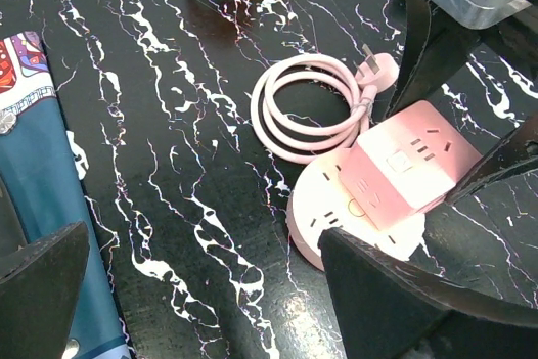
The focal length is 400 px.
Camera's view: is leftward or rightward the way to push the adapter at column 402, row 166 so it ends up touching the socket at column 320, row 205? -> leftward
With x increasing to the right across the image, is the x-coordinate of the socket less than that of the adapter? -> yes
